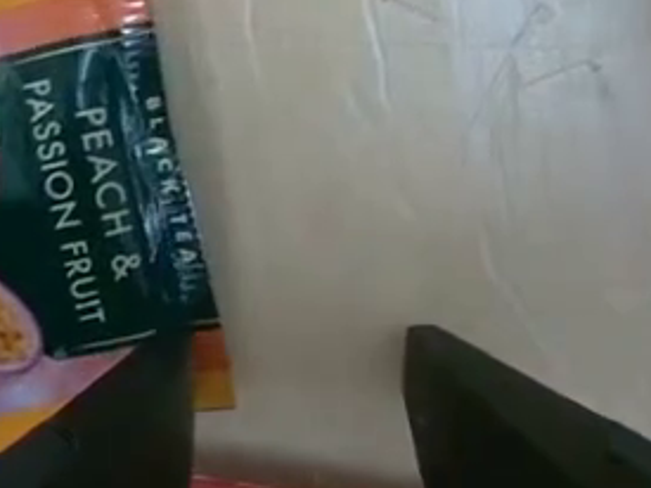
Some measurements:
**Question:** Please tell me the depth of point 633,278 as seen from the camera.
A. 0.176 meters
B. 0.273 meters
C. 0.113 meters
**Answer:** C

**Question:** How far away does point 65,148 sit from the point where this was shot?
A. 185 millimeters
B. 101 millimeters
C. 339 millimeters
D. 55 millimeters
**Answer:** B

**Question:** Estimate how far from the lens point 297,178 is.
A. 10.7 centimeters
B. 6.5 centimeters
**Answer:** A

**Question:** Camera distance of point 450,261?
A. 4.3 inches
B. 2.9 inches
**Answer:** A

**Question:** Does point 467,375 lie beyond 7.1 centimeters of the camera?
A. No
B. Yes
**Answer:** B

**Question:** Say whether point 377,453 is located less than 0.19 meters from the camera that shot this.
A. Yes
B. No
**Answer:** A

